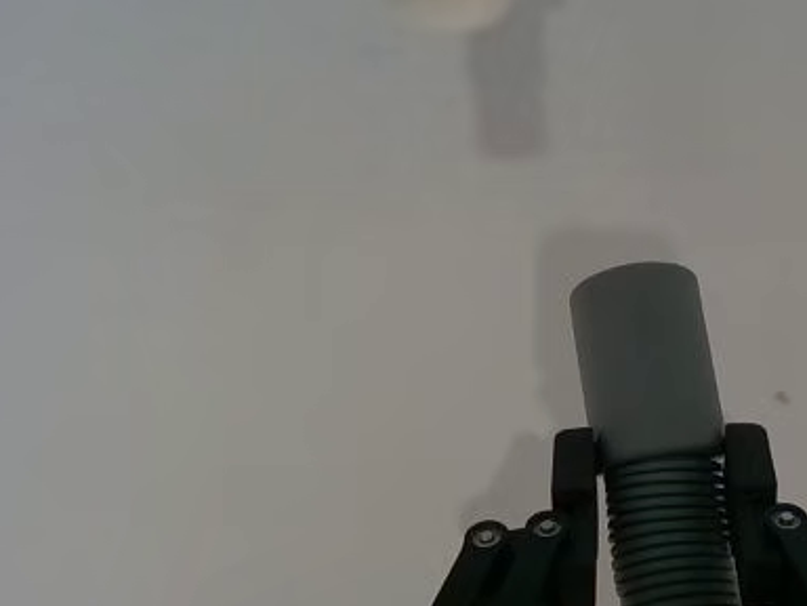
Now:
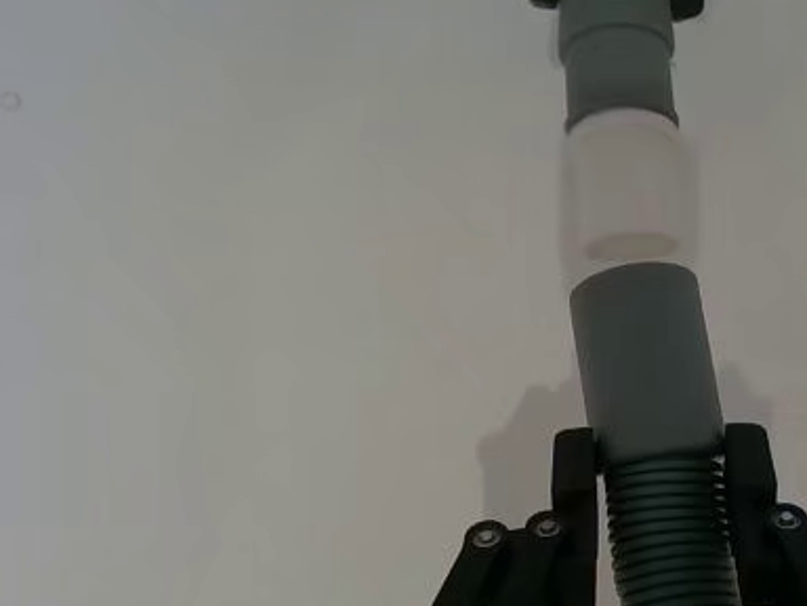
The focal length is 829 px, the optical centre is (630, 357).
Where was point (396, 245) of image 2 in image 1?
[165, 81]
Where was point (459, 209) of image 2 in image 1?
[242, 54]
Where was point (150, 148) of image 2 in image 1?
out of view
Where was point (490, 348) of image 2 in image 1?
[261, 195]
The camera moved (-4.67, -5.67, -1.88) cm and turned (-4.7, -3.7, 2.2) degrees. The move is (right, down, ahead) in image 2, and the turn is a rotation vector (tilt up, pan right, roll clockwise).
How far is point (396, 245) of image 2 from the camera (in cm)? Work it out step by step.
Same point in image 1: (165, 81)
Lens distortion: small
With the camera's turn undone = (165, 81) rotated by (4.7, 3.7, -2.2) degrees = (209, 31)
Parallax in y = 31 - 245 = -214 px
Pixels from centre = 31 - 357 = -326 px
Depth = (focal length * move down - pixels from centre * move ahead) / parallax = (829 * (-5.67) - (-326) * (-1.88)) / (-214) = (-4700.43 - 612.88) / (-214) = -5313.31 / (-214) = 24.8 cm
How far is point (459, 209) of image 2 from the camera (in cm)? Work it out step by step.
Same point in image 1: (242, 54)
Lens distortion: small
With the camera's turn undone = (242, 54) rotated by (4.7, 3.7, -2.2) degrees = (281, -1)
Parallax in y = -1 - 209 = -210 px
Pixels from centre = -1 - 357 = -358 px
Depth = (focal length * move down - pixels from centre * move ahead) / parallax = (829 * (-5.67) - (-358) * (-1.88)) / (-210) = (-4700.43 - 673.04) / (-210) = -5373.47 / (-210) = 25.6 cm
